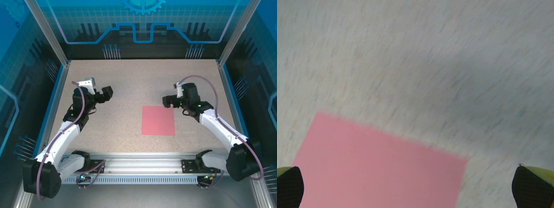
From the lens, the sheet near (381, 175) is about 24.5 cm away.
From where the picture was taken, the spot at (347, 82) is about 29.0 cm away.
The spot at (316, 72) is at a depth of 30.1 cm.
Measured from the camera, the farther of the spot at (397, 84) and the spot at (499, 145) is the spot at (397, 84).
